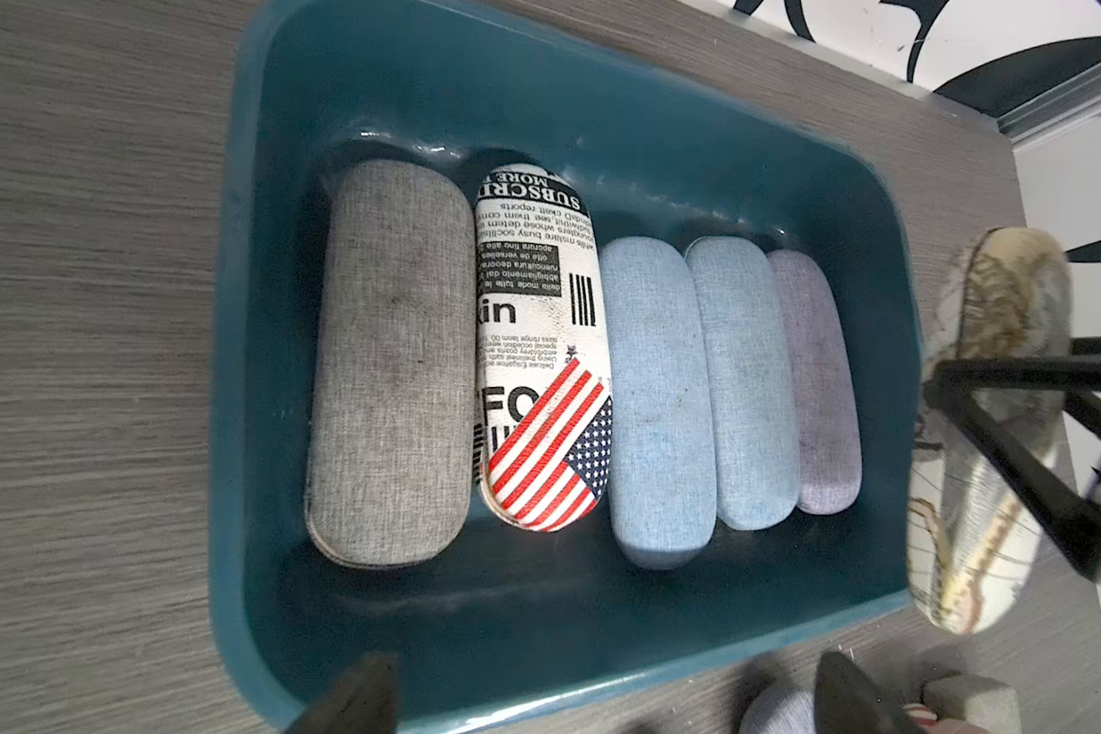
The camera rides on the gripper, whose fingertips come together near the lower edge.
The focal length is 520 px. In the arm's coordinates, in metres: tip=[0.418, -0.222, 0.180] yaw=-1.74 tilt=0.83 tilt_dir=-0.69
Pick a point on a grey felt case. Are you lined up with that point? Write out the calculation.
Grey felt case: at (394, 366)
Going straight down, the gripper lands at: (427, 594)
Offset right in the image: about -0.024 m
Offset up in the image: about 0.082 m
Image right, in the arm's axes = (cos(yaw), sin(yaw)) = (cos(-1.74), sin(-1.74)) = (-0.168, -0.986)
Image up, in the arm's axes = (-sin(yaw), cos(yaw)) = (0.986, -0.168)
Move = offset right * image right + offset up * image up = -0.024 * (-0.168, -0.986) + 0.082 * (0.986, -0.168) = (0.085, 0.010) m
Goal = tip + move = (0.418, -0.222) + (0.085, 0.010) = (0.503, -0.212) m
Distance to move = sqrt(0.085^2 + 0.010^2) = 0.086 m
Lined up (within 0.02 m)? 0.086 >= 0.02, so no
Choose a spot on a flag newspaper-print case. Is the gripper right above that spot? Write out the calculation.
Flag newspaper-print case: at (539, 296)
Going straight down, the gripper lands at: (427, 594)
Offset right in the image: about 0.033 m
Offset up in the image: about 0.119 m
Image right, in the arm's axes = (cos(yaw), sin(yaw)) = (cos(-1.74), sin(-1.74)) = (-0.168, -0.986)
Image up, in the arm's axes = (-sin(yaw), cos(yaw)) = (0.986, -0.168)
Move = offset right * image right + offset up * image up = 0.033 * (-0.168, -0.986) + 0.119 * (0.986, -0.168) = (0.112, -0.053) m
Goal = tip + move = (0.418, -0.222) + (0.112, -0.053) = (0.530, -0.275) m
Distance to move = sqrt(0.112^2 + (-0.053)^2) = 0.124 m
Lined up (within 0.02 m)? 0.124 >= 0.02, so no
